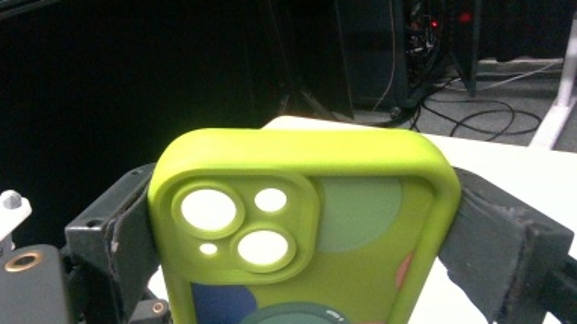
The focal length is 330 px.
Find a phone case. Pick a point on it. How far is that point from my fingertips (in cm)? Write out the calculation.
Where the fingertips would meet: at (288, 188), depth ≈ 11.2 cm
Phone case: at (302, 216), depth ≈ 7.8 cm
Ahead = object depth - fingertip depth = 7.8 - 11.2 = -3.4 cm
Right of the fingertips ≈ 0.0 cm
Down from the fingertips ≈ 0.4 cm
Total distance = √(ahead² + right² + down²) = √((-3.4)² + 0.0² + 0.4²) = 3.4 cm
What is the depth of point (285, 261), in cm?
8.2
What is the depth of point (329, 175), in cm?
7.4
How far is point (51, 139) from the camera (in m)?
0.936
